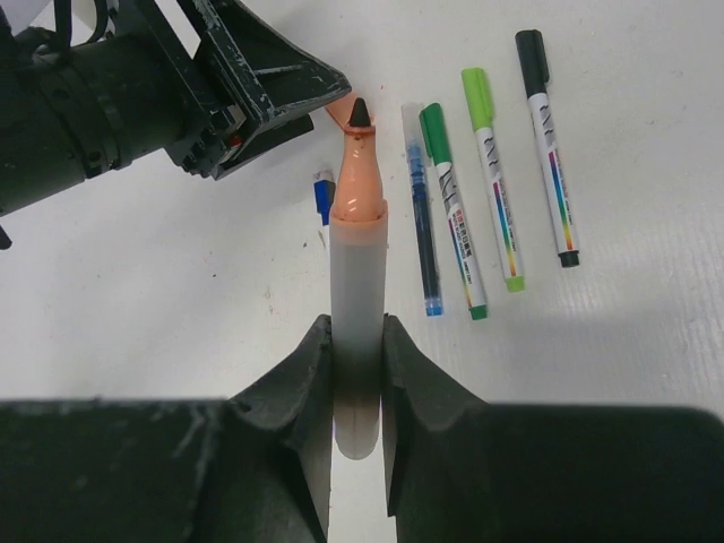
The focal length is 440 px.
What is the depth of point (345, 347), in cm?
12.0
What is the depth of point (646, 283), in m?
0.220
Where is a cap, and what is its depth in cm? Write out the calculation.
Pixel: (476, 85)
Edges: (472, 68), (485, 126)
Span in pixels = √((485 − 472)² + (126 − 68)²) = 59 px
Physical span ≈ 3.7 cm
Depth = focal length × physical span / span in pixels = 440 × 3.7 / 59 = 27.6 cm
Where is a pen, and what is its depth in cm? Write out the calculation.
Pixel: (528, 40)
Edges: (527, 31), (573, 266)
Span in pixels = √((573 − 527)² + (266 − 31)²) = 239 px
Physical span ≈ 13.8 cm
Depth = focal length × physical span / span in pixels = 440 × 13.8 / 239 = 25.4 cm
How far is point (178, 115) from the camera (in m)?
0.230
